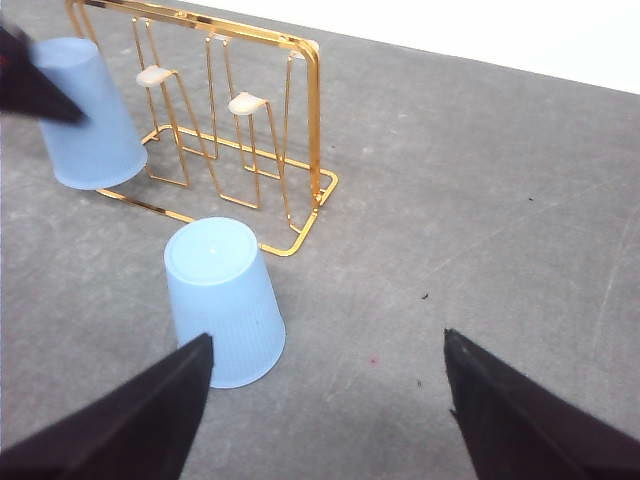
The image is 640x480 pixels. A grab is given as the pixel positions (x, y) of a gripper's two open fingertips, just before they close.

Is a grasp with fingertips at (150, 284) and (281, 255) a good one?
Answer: Yes

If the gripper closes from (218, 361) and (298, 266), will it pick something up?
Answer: No

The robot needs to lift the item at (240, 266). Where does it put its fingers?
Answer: [[155, 305], [282, 271]]

